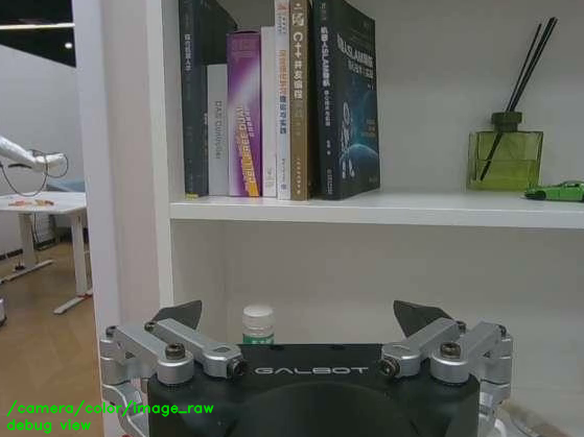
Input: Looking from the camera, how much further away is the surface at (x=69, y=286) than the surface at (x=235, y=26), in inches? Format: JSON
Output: {"result_in": 107.2}
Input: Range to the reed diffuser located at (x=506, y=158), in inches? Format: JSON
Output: {"result_in": 24.1}
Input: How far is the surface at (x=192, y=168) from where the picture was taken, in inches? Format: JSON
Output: {"result_in": 20.3}
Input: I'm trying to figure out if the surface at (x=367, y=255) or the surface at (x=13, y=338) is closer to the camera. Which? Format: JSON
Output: {"result": "surface at (x=367, y=255)"}
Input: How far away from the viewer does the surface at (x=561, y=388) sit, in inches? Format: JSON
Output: {"result_in": 27.6}
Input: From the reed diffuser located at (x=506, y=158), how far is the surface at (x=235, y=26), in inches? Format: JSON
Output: {"result_in": 17.3}
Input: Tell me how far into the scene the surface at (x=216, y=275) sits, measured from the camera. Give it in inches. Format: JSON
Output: {"result_in": 26.4}
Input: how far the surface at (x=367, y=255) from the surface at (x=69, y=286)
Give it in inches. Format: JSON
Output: {"result_in": 130.0}
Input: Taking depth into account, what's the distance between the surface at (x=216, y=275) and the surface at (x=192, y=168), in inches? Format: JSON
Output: {"result_in": 8.7}
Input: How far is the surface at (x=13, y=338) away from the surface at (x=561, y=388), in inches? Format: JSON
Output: {"result_in": 109.1}
